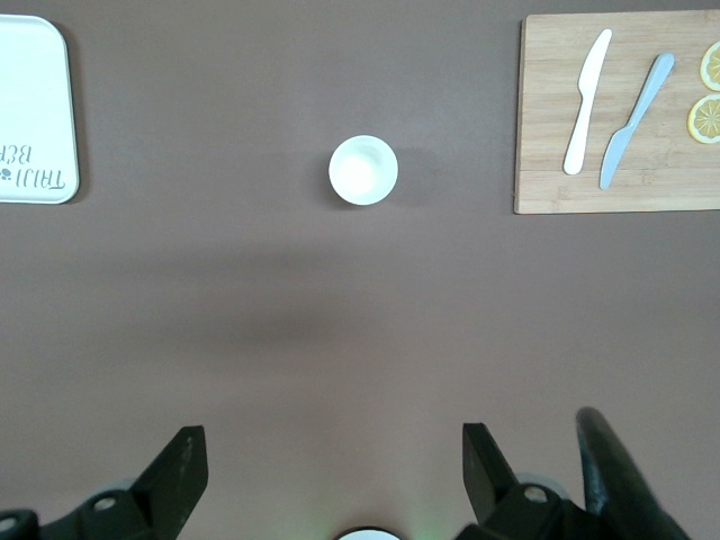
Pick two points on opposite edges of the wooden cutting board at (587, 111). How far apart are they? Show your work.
Real size ≈ 21.3 cm
Opposite edges: (519, 111), (687, 111)
Apparent size = 687 − 519 = 168 px
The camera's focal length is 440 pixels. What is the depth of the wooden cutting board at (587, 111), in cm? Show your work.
Depth = focal length × real size / apparent size = 440 × 21.3 / 168 = 55.8 cm
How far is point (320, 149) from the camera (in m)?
0.56
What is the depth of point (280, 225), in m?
0.58
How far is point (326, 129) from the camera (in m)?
0.56
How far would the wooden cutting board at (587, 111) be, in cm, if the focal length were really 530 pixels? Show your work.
Depth = focal length × real size / apparent size = 530 × 21.3 / 168 = 67.2 cm
